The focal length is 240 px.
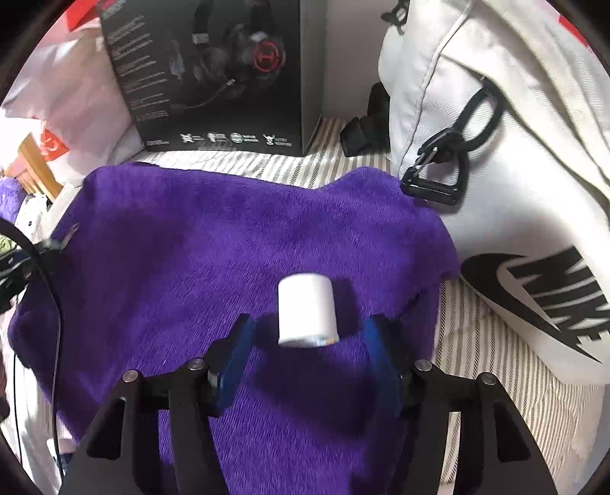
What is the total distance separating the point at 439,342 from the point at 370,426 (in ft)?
0.22

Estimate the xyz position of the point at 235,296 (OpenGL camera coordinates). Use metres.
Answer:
(-0.045, -0.022, -0.134)

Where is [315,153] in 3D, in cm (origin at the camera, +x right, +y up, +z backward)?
(0.5, 10.2, -21.0)

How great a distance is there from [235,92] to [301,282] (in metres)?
0.17

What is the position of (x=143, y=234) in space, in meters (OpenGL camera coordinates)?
(-0.137, 0.020, -0.158)

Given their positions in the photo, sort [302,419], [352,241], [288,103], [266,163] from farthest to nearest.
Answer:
[266,163] > [288,103] > [352,241] > [302,419]

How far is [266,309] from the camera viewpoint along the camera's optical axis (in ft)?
0.43

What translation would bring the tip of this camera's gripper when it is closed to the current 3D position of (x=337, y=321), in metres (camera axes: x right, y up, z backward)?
(0.014, 0.002, 0.003)

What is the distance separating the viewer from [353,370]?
0.374 ft

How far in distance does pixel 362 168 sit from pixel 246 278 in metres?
0.10

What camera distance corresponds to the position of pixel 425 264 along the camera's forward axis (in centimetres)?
10.8

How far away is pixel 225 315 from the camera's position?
12.9 centimetres

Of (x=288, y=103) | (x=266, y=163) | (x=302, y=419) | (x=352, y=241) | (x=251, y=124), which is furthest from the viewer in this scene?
(x=266, y=163)

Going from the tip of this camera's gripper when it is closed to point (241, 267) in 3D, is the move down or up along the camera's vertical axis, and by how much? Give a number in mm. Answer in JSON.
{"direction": "up", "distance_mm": 31}

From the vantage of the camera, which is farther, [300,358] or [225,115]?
[225,115]

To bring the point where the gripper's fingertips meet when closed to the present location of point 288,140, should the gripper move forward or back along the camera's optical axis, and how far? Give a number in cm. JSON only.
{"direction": "forward", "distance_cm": 6.1}

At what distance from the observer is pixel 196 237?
0.15 metres

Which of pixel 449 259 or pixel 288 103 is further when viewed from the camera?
pixel 288 103

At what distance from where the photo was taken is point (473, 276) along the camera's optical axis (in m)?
0.12

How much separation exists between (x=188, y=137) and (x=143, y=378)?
0.23 m

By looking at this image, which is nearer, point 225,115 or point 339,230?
point 339,230

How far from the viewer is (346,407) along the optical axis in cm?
10.4

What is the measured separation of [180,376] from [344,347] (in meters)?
0.08

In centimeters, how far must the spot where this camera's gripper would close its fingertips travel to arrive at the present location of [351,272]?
3.7

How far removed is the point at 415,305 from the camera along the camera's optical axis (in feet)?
0.35

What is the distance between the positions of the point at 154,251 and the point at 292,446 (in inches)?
6.36

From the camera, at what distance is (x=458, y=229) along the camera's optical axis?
0.11m
